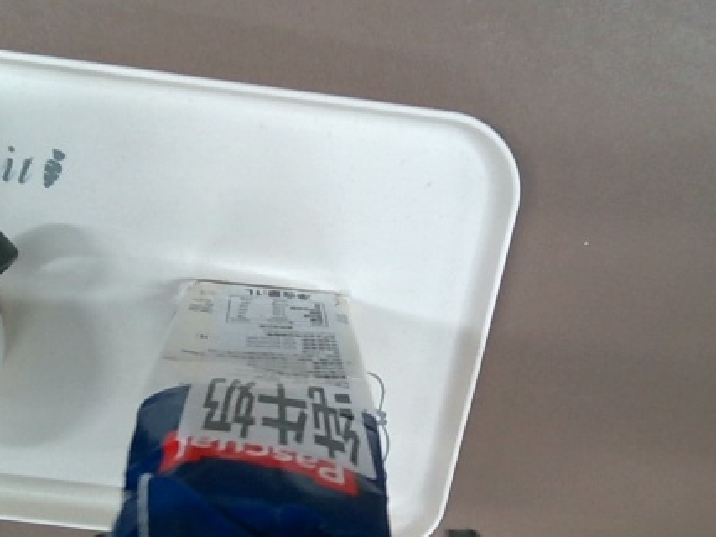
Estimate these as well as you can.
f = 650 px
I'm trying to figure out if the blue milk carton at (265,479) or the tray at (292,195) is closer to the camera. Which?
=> The blue milk carton
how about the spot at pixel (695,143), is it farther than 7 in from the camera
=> Yes
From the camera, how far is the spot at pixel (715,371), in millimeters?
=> 315 mm
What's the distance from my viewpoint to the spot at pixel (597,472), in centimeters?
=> 32.9 cm
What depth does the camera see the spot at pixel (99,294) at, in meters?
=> 0.286 m
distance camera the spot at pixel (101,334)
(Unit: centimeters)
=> 29.2 cm
